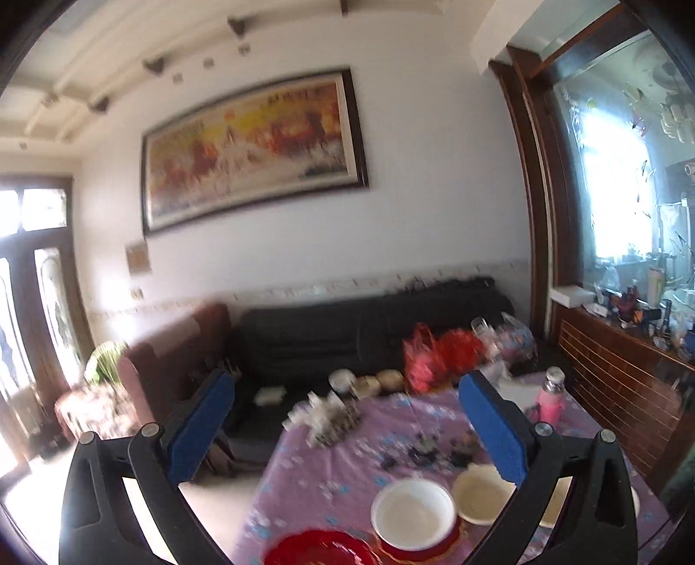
Estimate, in the real 3D scene, the distance from the black sofa at (330, 330) to point (357, 186). A rough figure will do. -> 1.0 meters.
Estimate, in the real 3D scene, the distance from the purple floral cloth at (330, 470) to the cream bowl at (482, 496). A rough figure will do. -> 0.4 meters.
Estimate, in the real 3D scene, the distance from the white bowl at (413, 513) to point (239, 218). A rough figure will do. -> 1.9 meters.
Estimate, in the real 3D scene, the distance from point (246, 306) to point (186, 227). A rough figure will do. -> 0.8 meters.
Estimate, in the real 3D scene, the distance from point (386, 249) to point (533, 130). A rough figure will do. -> 1.4 meters.
